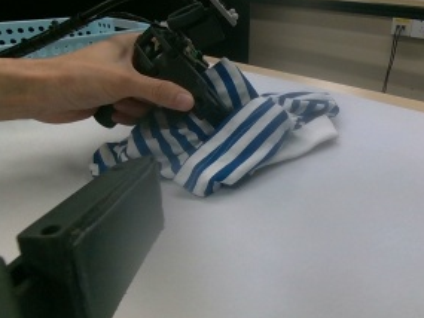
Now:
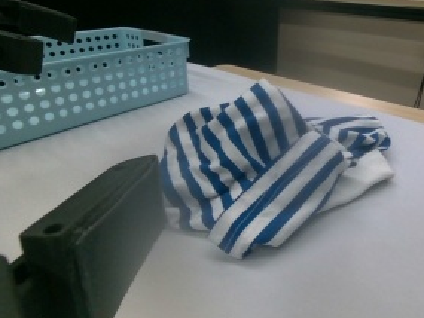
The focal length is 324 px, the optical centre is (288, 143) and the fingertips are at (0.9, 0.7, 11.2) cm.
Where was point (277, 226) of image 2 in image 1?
[231, 168]
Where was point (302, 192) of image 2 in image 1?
[253, 142]
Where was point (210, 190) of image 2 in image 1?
[178, 148]
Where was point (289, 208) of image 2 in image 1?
[242, 155]
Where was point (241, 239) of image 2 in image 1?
[201, 179]
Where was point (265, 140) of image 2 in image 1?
[224, 106]
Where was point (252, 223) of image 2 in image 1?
[210, 166]
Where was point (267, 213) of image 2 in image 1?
[223, 159]
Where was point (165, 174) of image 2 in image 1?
[140, 136]
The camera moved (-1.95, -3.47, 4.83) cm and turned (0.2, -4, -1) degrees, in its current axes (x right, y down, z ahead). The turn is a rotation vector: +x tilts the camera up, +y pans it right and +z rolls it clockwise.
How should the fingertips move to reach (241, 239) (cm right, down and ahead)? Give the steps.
Same point in image 1: (201, 179)
Lens distortion: small
Without the rotation = (201, 179) rotated by (-0.2, 4, 1) degrees = (224, 178)
Disparity in y = 178 - 239 = -61 px
Pixels from centre = 178 - 143 = 35 px
Depth = (focal length * move down - pixels from centre * move ahead) / disparity = (324 * (-3.47) - 35 * 4.83) / (-61) = (-1124.28 - 169.05) / (-61) = -1293.33 / (-61) = 21.2 cm
Right of the camera = (x - centre x) * depth / focal length = (241 - 288) * 21.2 / 324 = -3.1 cm
Down from the camera = (y - centre y) * depth / focal length = (239 - 143) * 21.2 / 324 = 6.3 cm
Offset = (right, down, depth) - fingertips = (-3.1, 6.3, 21.2) - (0.9, 0.7, 11.2) = (-4.0, 5.6, 10.0) cm
Would the fingertips close on that exact spot? no
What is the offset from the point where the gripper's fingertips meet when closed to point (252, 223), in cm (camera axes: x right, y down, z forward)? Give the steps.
Same point in image 1: (210, 166)
Lens distortion: small
Without the rotation = (210, 166) rotated by (-0.2, 4, 1) degrees = (233, 166)
Disparity in y = 166 - 223 = -57 px
Pixels from centre = 166 - 143 = 23 px
Depth = (focal length * move down - pixels from centre * move ahead) / disparity = (324 * (-3.47) - 23 * 4.83) / (-57) = (-1124.28 - 111.09) / (-57) = -1235.37 / (-57) = 21.7 cm
Right of the camera = (x - centre x) * depth / focal length = (252 - 288) * 21.7 / 324 = -2.4 cm
Down from the camera = (y - centre y) * depth / focal length = (223 - 143) * 21.7 / 324 = 5.4 cm
Offset = (right, down, depth) - fingertips = (-2.4, 5.4, 21.7) - (0.9, 0.7, 11.2) = (-3.3, 4.7, 10.5) cm
Would the fingertips close on that exact spot? no
